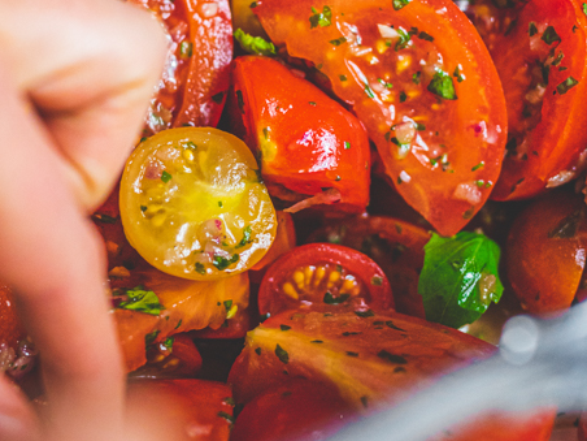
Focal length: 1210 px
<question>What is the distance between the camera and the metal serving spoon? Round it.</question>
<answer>The camera is 6 in from the metal serving spoon.</answer>
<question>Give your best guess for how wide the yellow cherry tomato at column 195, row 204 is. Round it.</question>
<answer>My estimate is 1 in.</answer>
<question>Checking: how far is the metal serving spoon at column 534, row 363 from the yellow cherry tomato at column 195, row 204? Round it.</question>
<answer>About 3 in, straight-line.</answer>
